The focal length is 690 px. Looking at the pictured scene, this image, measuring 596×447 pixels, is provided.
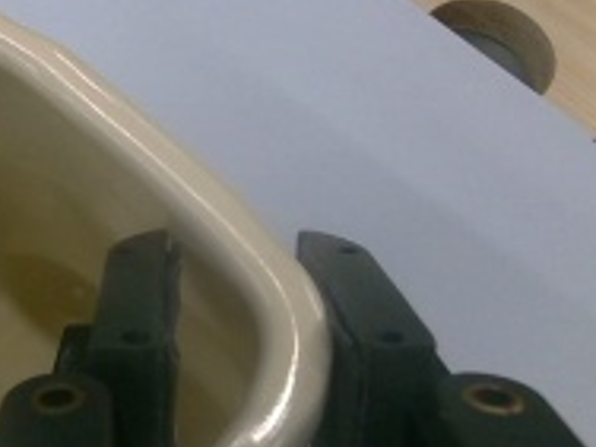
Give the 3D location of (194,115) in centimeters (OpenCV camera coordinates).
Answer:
(-3.2, -3.3, 21.0)

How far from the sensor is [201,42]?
0.221 meters

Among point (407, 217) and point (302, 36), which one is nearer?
point (407, 217)

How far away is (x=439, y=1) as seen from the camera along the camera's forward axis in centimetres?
27.2

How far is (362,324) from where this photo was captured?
7.9cm

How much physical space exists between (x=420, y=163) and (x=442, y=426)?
0.499 feet

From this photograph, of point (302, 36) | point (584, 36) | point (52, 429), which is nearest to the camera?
point (52, 429)

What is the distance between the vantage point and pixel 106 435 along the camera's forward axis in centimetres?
6.2

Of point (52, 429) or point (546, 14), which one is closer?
point (52, 429)

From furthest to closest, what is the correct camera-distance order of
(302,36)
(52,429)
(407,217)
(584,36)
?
(584,36), (302,36), (407,217), (52,429)

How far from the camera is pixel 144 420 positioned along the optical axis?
0.233 ft

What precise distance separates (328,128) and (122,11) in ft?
0.256

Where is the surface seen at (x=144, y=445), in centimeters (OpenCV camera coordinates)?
(-1.6, 2.4, 7.1)

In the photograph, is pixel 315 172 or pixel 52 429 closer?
pixel 52 429

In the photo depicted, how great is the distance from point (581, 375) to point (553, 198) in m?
0.052

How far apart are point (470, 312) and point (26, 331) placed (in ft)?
0.390

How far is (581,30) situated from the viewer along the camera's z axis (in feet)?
0.900

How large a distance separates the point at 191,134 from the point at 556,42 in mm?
143

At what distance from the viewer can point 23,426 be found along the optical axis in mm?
62

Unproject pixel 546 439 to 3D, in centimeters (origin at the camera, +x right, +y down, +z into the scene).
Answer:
(2.2, 2.0, 6.7)

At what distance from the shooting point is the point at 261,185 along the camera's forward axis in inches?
8.03

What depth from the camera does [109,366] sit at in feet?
0.229

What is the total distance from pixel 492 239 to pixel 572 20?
0.113 metres
